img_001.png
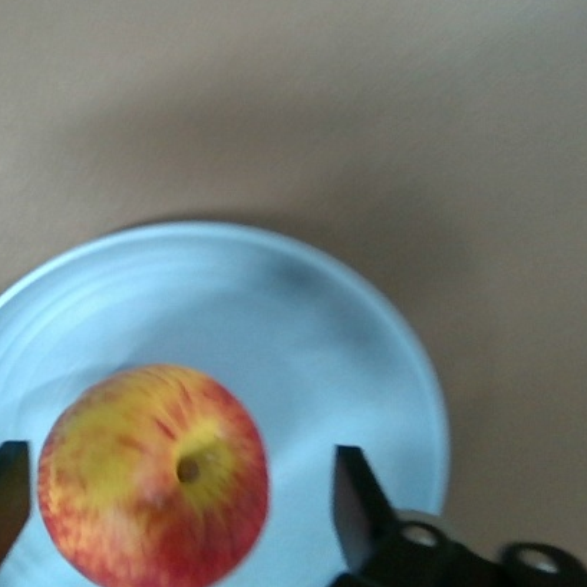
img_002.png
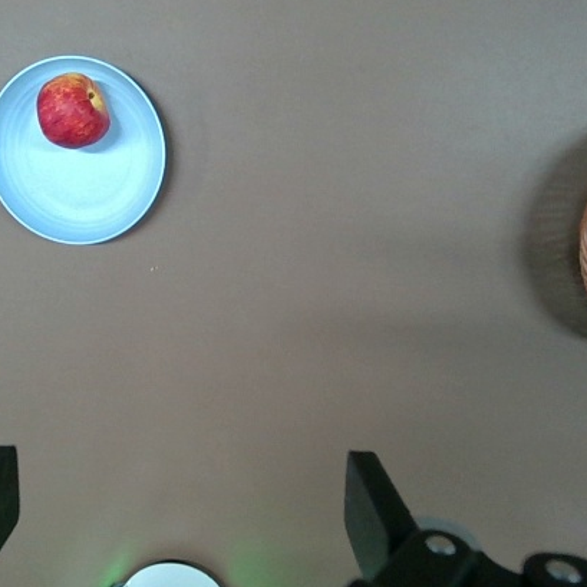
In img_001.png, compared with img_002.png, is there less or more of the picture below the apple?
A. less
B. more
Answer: A
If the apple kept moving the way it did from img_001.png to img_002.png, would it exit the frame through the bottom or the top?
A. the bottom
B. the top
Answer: B
